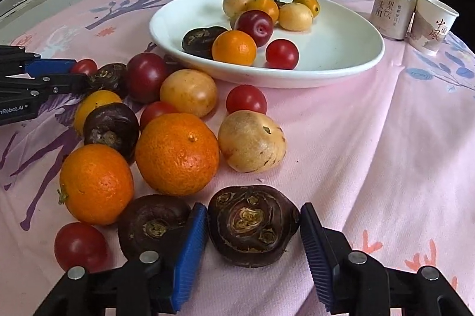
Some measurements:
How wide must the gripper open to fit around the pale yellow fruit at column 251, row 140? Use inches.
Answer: The pale yellow fruit at column 251, row 140 is roughly 1.5in across.
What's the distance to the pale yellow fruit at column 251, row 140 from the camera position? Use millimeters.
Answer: In camera coordinates, the pale yellow fruit at column 251, row 140 has a depth of 137mm.
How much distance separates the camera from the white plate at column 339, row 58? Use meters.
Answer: The camera sees the white plate at column 339, row 58 at a depth of 0.249m.
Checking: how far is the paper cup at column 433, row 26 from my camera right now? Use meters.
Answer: Relative to the camera, the paper cup at column 433, row 26 sits at a depth of 0.273m.
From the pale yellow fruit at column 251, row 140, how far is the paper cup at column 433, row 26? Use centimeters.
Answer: From the pale yellow fruit at column 251, row 140 to the paper cup at column 433, row 26 it is 34.1cm.
